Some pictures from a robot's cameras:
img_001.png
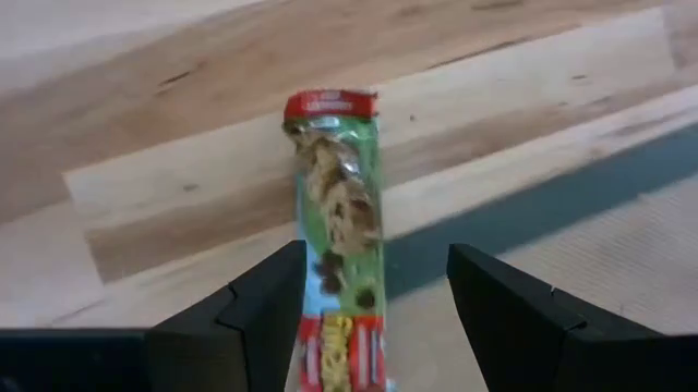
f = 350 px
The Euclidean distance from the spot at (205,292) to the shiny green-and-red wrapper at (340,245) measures 6.2 centimetres.
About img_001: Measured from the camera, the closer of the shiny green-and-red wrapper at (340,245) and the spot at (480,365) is the spot at (480,365).
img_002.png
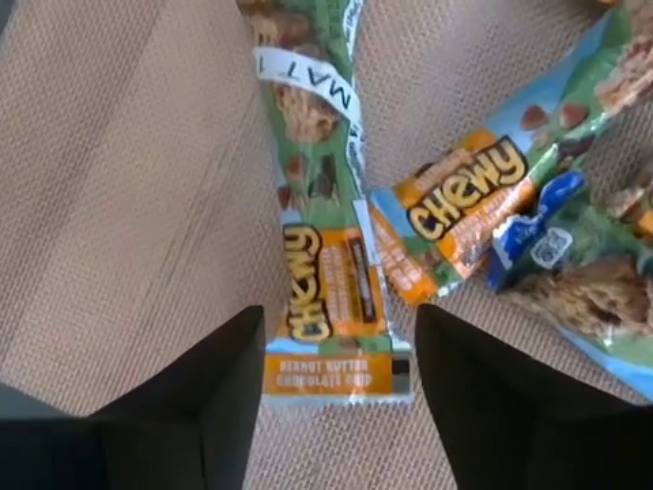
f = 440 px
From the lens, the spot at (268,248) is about 14.1 centimetres away.
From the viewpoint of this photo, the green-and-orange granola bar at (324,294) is 11.8 centimetres away.
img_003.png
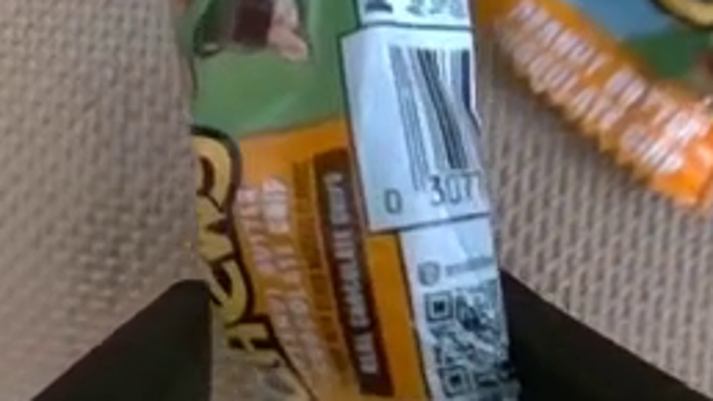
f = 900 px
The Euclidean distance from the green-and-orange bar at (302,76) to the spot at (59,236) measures 4.6 centimetres.
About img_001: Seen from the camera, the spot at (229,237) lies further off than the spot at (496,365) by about 7.5 centimetres.
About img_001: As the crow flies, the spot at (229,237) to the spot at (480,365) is 11.0 centimetres.
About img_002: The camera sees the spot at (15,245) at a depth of 14.3 centimetres.
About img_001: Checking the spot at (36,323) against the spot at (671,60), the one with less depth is the spot at (36,323).
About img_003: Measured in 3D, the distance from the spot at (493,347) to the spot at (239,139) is 3.1 centimetres.
